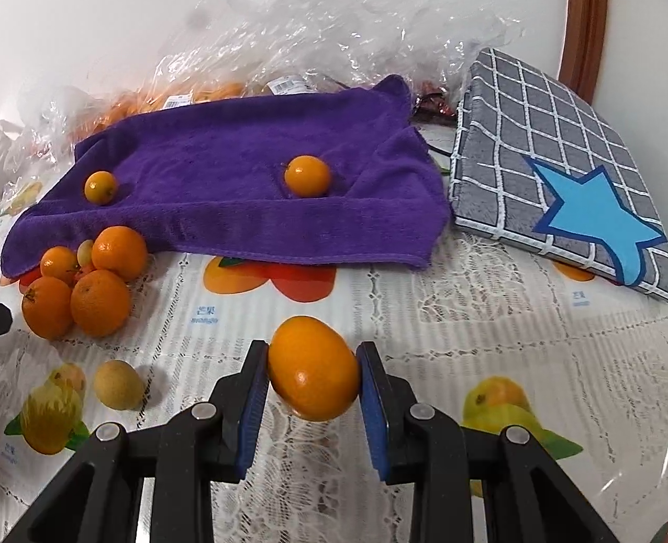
The camera sees the spot at (167, 411) at a depth of 13.4 centimetres.
Between the spot at (62, 396) and the spot at (348, 90), the one more in the foreground is the spot at (62, 396).
The spot at (310, 520) and the spot at (233, 151) differ in depth, and the closer of them is the spot at (310, 520).
From the viewpoint of this photo, the spot at (329, 345) is 10.5 centimetres away.
In camera coordinates, the spot at (242, 184) has a depth of 25.2 centimetres.
